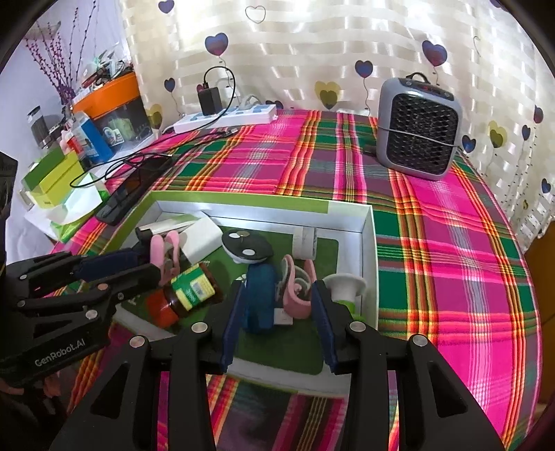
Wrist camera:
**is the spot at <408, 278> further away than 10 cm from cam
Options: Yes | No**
Yes

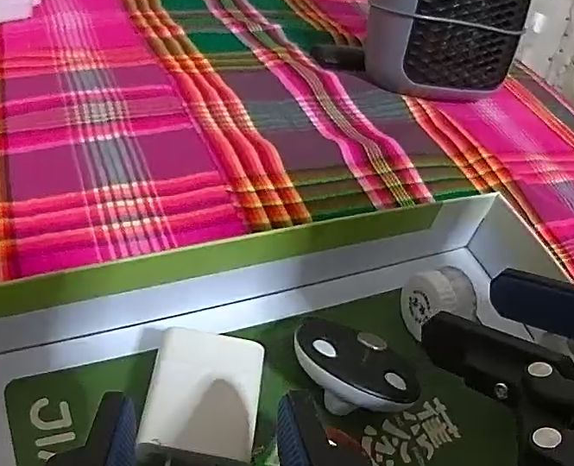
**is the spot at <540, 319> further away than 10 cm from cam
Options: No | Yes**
Yes

